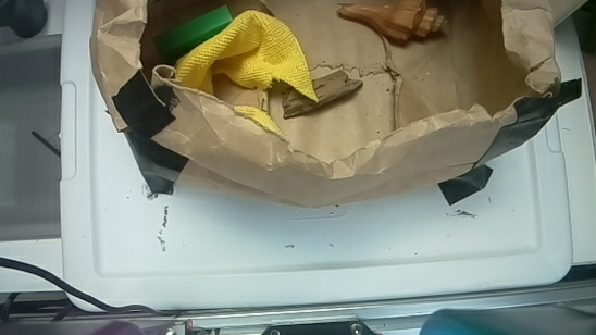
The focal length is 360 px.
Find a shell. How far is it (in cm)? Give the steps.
Pixel: (399, 20)
Opposite edges: (390, 2), (396, 43)
Size in pixels = sqrt((396 - 390)^2 + (43 - 2)^2) = 41 px
Actual size: about 3.2 cm
Distance from the camera = focal length * actual size / size in pixels = 360 * 3.2 / 41 = 28.1 cm
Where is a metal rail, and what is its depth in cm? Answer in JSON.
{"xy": [376, 317], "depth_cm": 27.7}
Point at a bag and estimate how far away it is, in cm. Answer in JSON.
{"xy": [355, 163], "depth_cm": 15.6}
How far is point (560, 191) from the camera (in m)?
0.283
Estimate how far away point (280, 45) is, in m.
0.262
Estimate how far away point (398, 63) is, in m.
0.292
